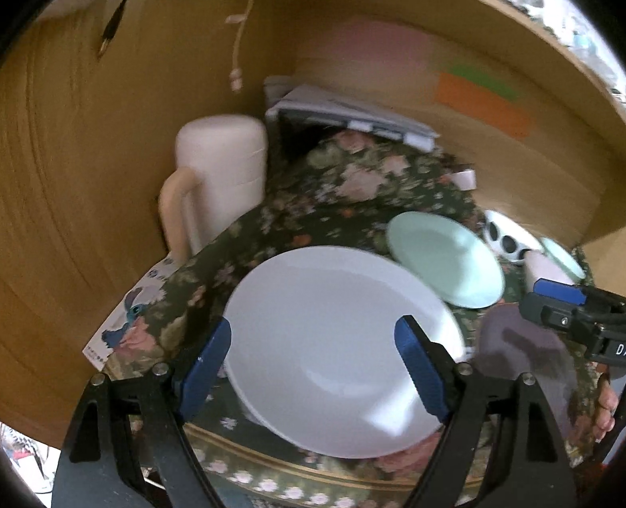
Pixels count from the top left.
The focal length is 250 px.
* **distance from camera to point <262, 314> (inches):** 7.5
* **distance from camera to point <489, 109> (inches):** 11.7
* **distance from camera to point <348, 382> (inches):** 6.5
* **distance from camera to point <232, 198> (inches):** 7.6
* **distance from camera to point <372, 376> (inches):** 6.7
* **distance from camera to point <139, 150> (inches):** 5.8
